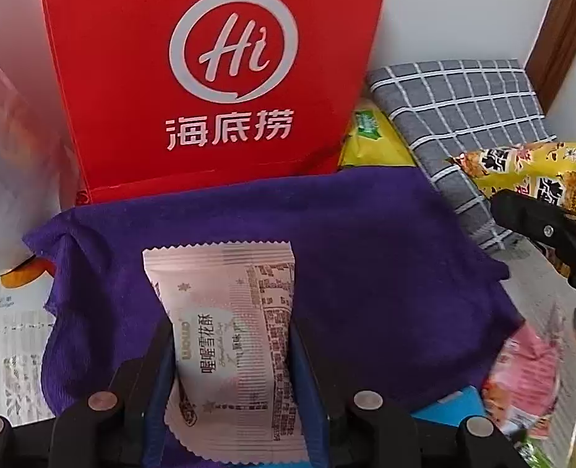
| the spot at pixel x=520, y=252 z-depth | 37cm |
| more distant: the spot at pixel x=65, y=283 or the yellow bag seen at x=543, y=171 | the spot at pixel x=65, y=283 |
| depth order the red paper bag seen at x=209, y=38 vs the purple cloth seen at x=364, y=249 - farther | the purple cloth |
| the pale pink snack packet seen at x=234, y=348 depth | 11cm |
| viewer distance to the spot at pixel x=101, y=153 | 24cm |
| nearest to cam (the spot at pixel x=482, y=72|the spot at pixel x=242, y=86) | the spot at pixel x=242, y=86 |
